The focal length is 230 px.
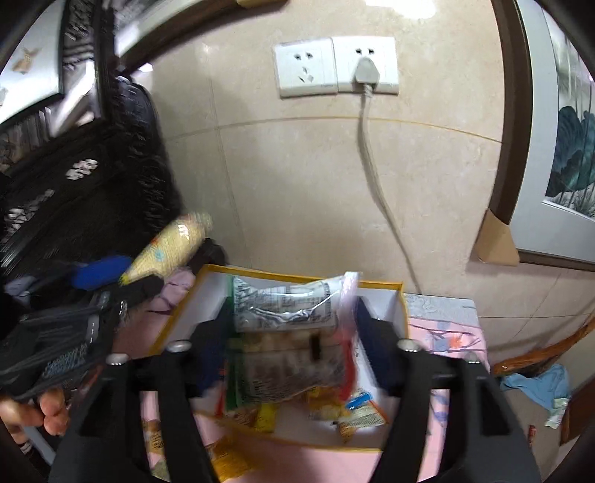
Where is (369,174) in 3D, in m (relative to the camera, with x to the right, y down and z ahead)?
(0.114, -0.106, 0.327)

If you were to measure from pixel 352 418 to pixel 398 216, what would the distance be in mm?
323

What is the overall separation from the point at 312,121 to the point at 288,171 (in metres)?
0.094

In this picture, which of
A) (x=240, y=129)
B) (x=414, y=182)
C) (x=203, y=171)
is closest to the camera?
(x=414, y=182)

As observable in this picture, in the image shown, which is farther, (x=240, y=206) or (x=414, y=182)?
(x=240, y=206)

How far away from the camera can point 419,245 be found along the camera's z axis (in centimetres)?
36.6

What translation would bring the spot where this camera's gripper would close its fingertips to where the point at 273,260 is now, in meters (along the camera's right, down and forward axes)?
(-0.048, 0.001, 0.372)

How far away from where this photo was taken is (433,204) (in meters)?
0.316

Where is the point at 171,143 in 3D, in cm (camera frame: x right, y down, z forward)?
(-26.2, -21.3, 40.2)

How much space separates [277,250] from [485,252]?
0.405m

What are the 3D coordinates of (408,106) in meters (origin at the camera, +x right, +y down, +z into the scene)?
(0.157, -0.189, 0.247)

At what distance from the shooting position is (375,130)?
0.285 m

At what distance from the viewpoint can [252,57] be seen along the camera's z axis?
0.861 feet

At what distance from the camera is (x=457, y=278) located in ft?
1.230

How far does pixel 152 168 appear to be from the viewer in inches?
13.71

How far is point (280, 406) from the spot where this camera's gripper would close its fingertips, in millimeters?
248

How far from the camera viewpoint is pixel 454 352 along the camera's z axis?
0.972ft

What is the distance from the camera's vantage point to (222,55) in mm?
268

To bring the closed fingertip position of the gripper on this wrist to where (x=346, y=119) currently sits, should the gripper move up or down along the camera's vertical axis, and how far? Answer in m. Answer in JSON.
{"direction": "up", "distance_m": 0.215}

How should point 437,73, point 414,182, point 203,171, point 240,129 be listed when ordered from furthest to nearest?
point 203,171
point 240,129
point 414,182
point 437,73

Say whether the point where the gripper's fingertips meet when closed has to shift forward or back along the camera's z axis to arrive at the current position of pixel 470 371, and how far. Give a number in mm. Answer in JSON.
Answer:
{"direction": "back", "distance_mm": 77}

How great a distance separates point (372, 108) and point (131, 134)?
42.1 cm

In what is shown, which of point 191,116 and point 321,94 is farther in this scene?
point 191,116

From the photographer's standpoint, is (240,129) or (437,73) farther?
(240,129)

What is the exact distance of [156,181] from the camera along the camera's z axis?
364mm

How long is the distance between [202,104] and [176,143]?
0.369ft

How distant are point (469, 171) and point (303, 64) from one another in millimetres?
293
